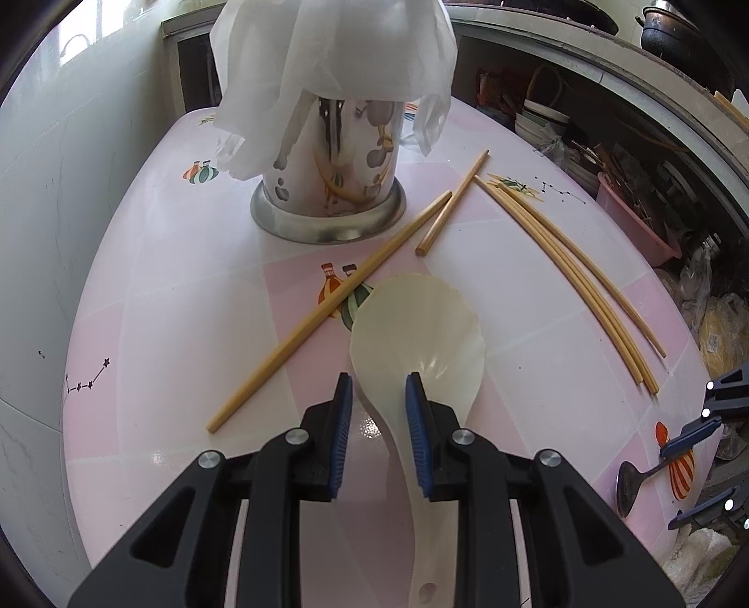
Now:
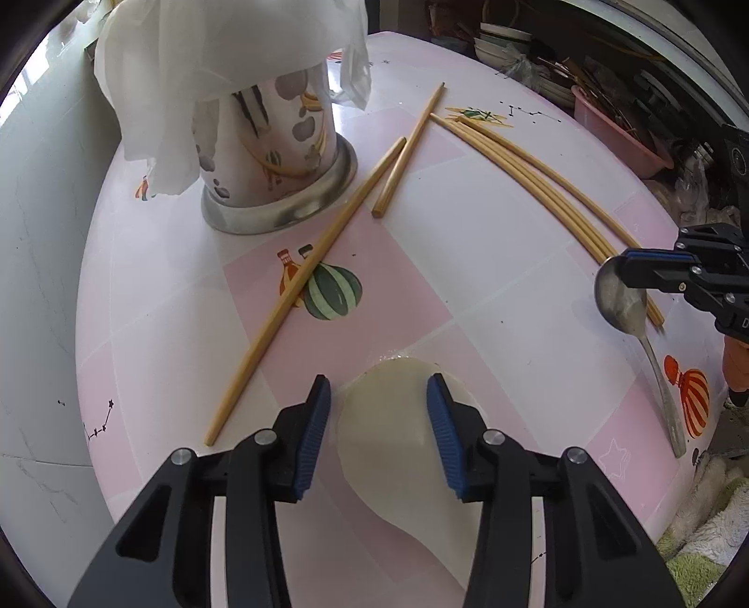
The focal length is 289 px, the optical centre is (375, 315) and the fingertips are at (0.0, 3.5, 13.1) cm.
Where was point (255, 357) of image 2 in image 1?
[282, 355]
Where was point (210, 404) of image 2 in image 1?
[222, 390]
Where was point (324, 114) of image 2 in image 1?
[392, 150]
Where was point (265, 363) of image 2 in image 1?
[290, 363]
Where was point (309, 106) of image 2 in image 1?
[385, 138]
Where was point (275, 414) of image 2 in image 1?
[301, 412]
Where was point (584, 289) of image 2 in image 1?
[592, 352]
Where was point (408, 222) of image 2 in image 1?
[446, 265]
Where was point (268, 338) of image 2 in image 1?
[298, 340]
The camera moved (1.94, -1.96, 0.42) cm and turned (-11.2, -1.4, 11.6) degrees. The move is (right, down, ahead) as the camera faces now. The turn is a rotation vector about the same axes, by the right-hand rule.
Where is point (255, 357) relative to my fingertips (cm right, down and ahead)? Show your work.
Same point in image 1: (282, 355)
Lens distortion: small
Corrected for the turn = (282, 355) rotated by (11.2, 1.4, -11.6) degrees = (295, 315)
Shift in y = 315 − 357 = -42 px
Pixels from centre = 315 − 315 = 0 px
Depth = (focal length × move down − pixels from centre × move ahead) ÷ shift = (289 × (-1.96) − 0 × 0.42) ÷ (-42) = (-566.44 − 0) ÷ (-42) = -566.44 ÷ (-42) = 13.5 cm
Right of the camera ≈ -6.0 cm
Down from the camera ≈ 2.1 cm
From the fingertips = (right, down, depth) − fingertips = (-6.0, 2.1, 13.5) − (0.0, 3.5, 13.1) = (-6.0, -1.4, 0.4) cm
Between the fingers? no
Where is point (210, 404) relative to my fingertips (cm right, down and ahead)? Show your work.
Same point in image 1: (222, 390)
Lens distortion: large, but it mostly cancels out here
Corrected for the turn = (222, 390) rotated by (11.2, 1.4, -11.6) degrees = (248, 358)
Shift in y = 358 − 404 = -46 px
Pixels from centre = 358 − 315 = 43 px
Depth = (focal length × move down − pixels from centre × move ahead) ÷ shift = (289 × (-1.96) − 43 × 0.42) ÷ (-46) = (-566.44 − 18.06) ÷ (-46) = -584.5 ÷ (-46) = 12.7 cm
Right of the camera ≈ -8.5 cm
Down from the camera ≈ 4.6 cm
From the fingertips = (right, down, depth) − fingertips = (-8.5, 4.6, 12.7) − (0.0, 3.5, 13.1) = (-8.5, 1.1, -0.4) cm
Between the fingers? no
